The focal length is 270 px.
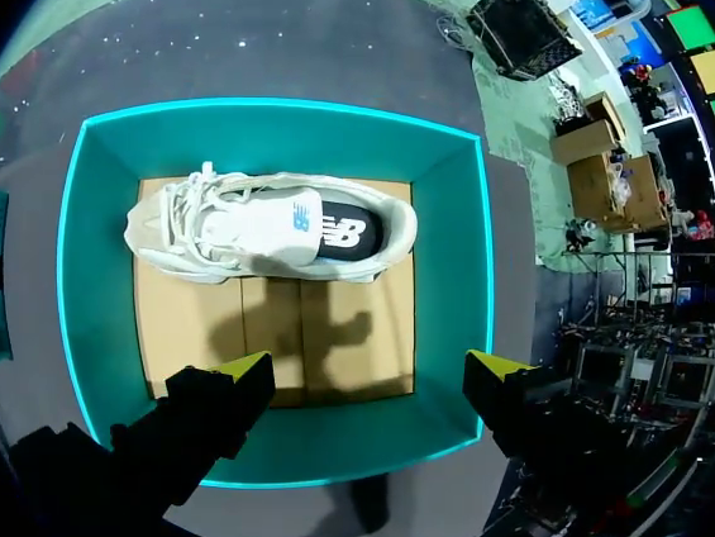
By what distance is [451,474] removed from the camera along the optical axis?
0.372 meters

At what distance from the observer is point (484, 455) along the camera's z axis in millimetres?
395

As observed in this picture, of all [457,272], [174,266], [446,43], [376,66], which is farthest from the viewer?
[446,43]

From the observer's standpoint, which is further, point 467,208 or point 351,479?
point 467,208

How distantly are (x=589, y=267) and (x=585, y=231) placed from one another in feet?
1.450

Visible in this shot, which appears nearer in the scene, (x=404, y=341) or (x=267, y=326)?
(x=267, y=326)

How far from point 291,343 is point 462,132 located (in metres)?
0.282

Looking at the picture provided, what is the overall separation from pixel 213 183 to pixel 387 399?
31.2cm

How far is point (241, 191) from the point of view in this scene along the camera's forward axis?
0.207 m

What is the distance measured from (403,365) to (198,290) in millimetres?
266

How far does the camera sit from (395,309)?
1.084 ft

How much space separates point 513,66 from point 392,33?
1.008 m

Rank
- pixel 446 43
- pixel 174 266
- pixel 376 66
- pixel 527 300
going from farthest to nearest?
pixel 446 43 → pixel 376 66 → pixel 527 300 → pixel 174 266

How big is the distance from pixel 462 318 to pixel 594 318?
6.752 feet

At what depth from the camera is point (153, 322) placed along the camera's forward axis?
0.242 m

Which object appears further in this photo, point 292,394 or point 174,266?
point 292,394

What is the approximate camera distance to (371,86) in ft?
3.862

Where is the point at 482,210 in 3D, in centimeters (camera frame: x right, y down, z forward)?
(11.0, -5.0, 21.4)

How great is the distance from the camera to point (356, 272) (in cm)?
22.5

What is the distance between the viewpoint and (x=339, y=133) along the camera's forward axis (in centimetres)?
20.9

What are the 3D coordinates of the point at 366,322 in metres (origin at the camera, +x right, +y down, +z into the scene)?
(0.010, 0.065, 0.319)

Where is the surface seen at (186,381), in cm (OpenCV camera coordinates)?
(-5.8, 3.9, 7.2)

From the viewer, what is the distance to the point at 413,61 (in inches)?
49.64
